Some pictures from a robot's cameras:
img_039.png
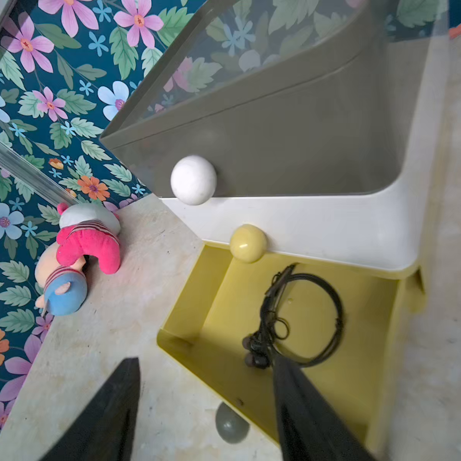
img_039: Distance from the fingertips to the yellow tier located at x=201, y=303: 216 mm.
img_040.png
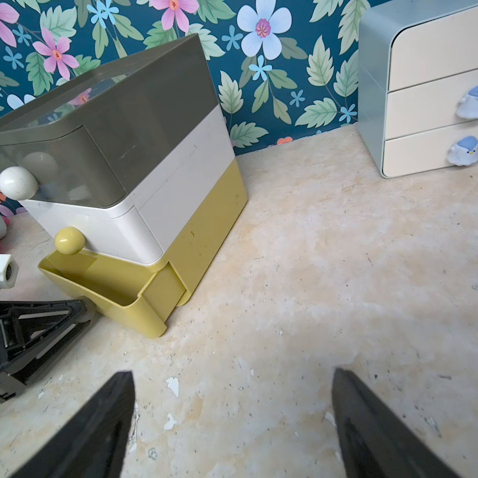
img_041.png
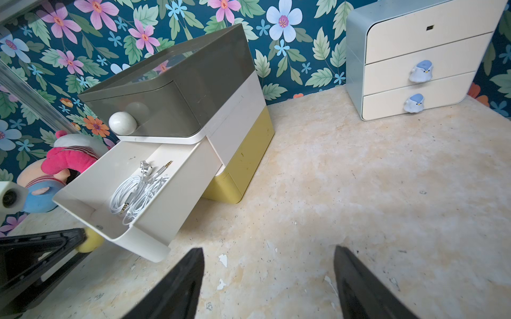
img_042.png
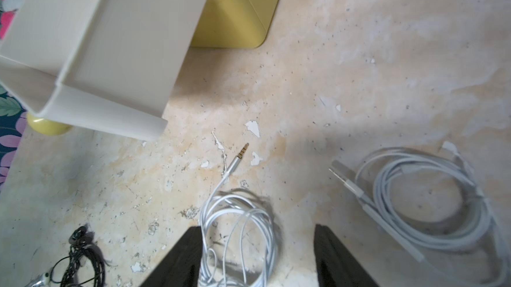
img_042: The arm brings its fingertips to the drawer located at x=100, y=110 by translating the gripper 79 mm to the left, 50 mm up and 30 mm forward.
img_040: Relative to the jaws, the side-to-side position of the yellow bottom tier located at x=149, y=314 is 81 mm to the left.
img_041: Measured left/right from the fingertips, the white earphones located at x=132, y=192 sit 196 mm to the left.
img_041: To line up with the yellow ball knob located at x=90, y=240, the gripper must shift left.
